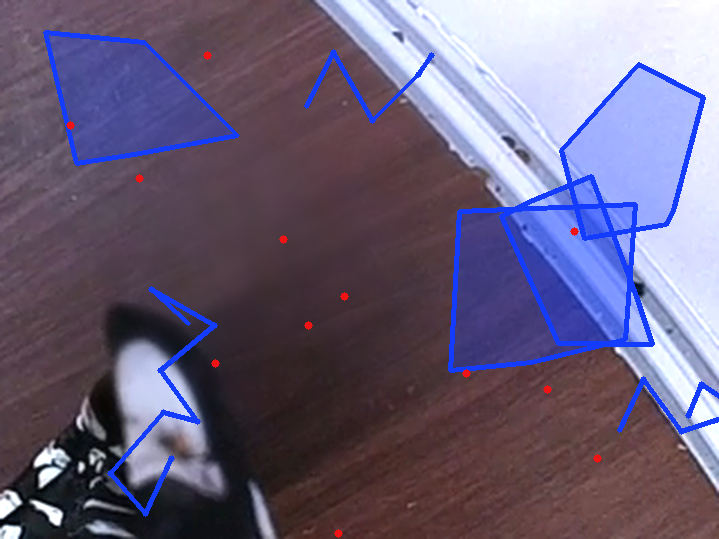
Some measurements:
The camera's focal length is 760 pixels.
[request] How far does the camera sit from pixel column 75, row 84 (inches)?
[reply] 14.3
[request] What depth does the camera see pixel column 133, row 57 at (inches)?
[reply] 14.5
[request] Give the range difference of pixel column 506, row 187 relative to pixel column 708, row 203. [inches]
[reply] 1.9
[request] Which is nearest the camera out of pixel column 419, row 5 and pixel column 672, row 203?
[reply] pixel column 672, row 203
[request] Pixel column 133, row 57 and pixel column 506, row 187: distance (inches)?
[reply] 7.7
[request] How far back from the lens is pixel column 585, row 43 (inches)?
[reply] 12.5
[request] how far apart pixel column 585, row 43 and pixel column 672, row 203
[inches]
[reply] 3.1
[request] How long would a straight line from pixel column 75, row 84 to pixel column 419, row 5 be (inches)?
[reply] 8.0
